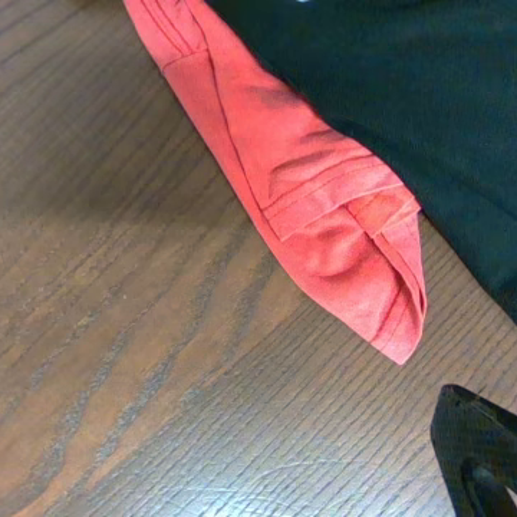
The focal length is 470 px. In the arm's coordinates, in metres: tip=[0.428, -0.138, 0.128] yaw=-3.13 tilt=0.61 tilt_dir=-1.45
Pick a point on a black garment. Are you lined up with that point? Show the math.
Black garment: pixel (499, 92)
Where the gripper would land, going straight down: (220, 376)
Error right in the picture ≈ 0.137 m
Error up in the picture ≈ 0.138 m
Picture right, in the arm's axes = (cos(yaw), sin(yaw)) = (cos(-3.13), sin(-3.13)) = (-1.000, -0.012)
Picture up, in the arm's axes = (-sin(yaw), cos(yaw)) = (0.012, -1.000)
Move = error right × picture right + error up × picture up = 0.137 × (-1.000, -0.012) + 0.138 × (0.012, -1.000) = (-0.135, -0.140) m
New position = tip + move = (0.428, -0.138) + (-0.135, -0.140) = (0.293, -0.278) m
Length of the move = √((-0.135)² + (-0.140)²) = 0.194 m
Lined up (within 0.02 m)? 0.194 ≥ 0.02, so no
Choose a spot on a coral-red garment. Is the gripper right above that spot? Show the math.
Coral-red garment: pixel (326, 200)
Where the gripper would land, going straight down: (220, 376)
Error right in the picture ≈ 0.049 m
Error up in the picture ≈ 0.081 m
Picture right, in the arm's axes = (cos(yaw), sin(yaw)) = (cos(-3.13), sin(-3.13)) = (-1.000, -0.012)
Picture up, in the arm's axes = (-sin(yaw), cos(yaw)) = (0.012, -1.000)
Move = error right × picture right + error up × picture up = 0.049 × (-1.000, -0.012) + 0.081 × (0.012, -1.000) = (-0.048, -0.082) m
New position = tip + move = (0.428, -0.138) + (-0.048, -0.082) = (0.380, -0.220) m
Length of the move = √((-0.048)² + (-0.082)²) = 0.095 m
Lined up (within 0.02 m)? 0.095 ≥ 0.02, so no
